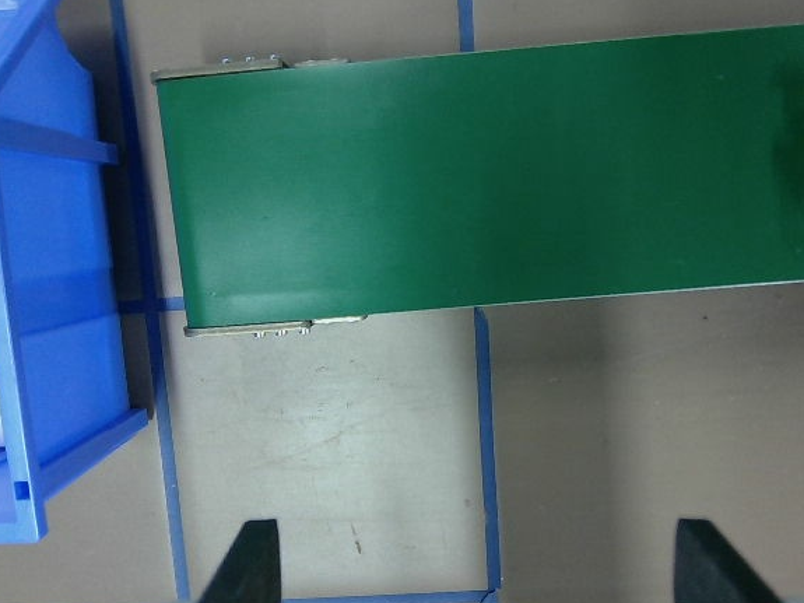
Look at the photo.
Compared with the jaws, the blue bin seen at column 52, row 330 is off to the left.
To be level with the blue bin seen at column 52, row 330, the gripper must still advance 22.4cm.
